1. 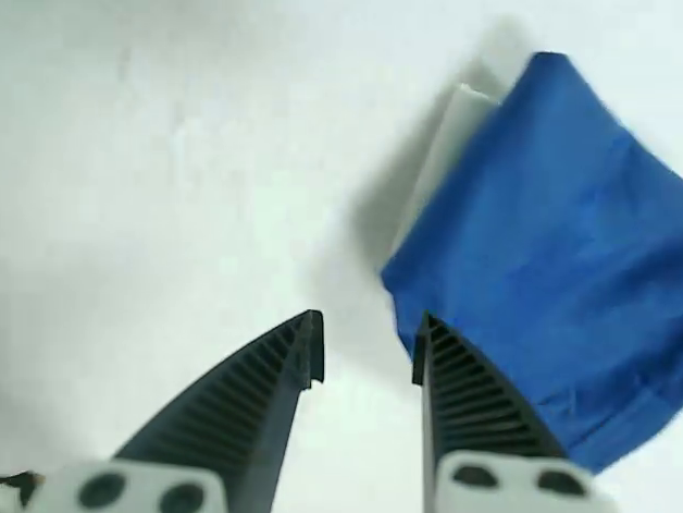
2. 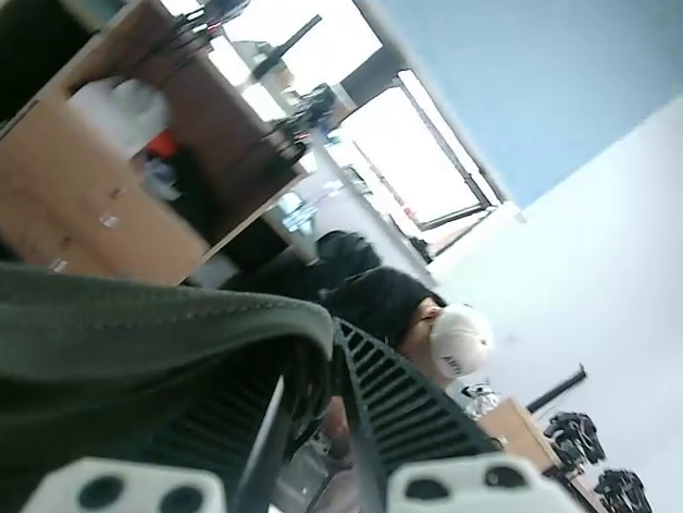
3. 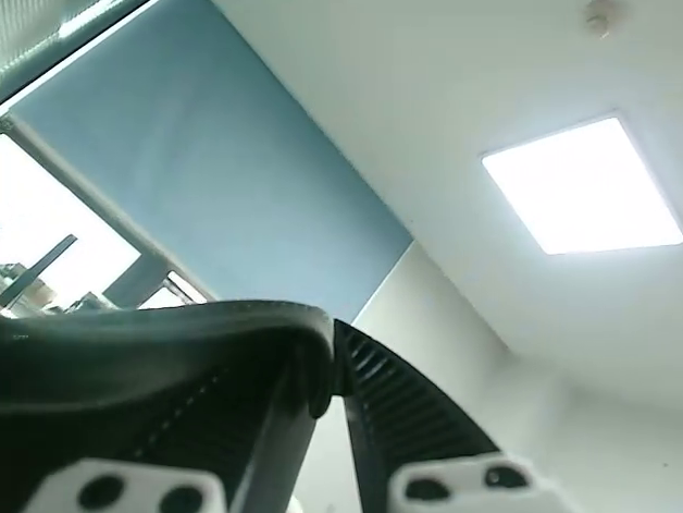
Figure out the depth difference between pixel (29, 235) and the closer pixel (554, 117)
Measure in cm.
About 62.9 centimeters

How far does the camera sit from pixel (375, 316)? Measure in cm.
About 241.6 centimeters

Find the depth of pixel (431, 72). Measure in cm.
About 162.5 centimeters

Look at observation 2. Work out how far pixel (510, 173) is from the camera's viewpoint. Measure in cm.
About 211.5 centimeters

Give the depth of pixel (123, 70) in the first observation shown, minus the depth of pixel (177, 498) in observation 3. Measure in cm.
14.3 centimeters

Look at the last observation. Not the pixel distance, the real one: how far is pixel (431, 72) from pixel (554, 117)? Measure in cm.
About 42.4 centimeters

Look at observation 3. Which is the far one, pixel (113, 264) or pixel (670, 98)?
Pixel (113, 264)

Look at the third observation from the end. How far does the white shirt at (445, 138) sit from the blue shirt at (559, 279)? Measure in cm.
About 8.3 centimeters

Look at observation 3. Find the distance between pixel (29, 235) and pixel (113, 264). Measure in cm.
About 33.9 centimeters

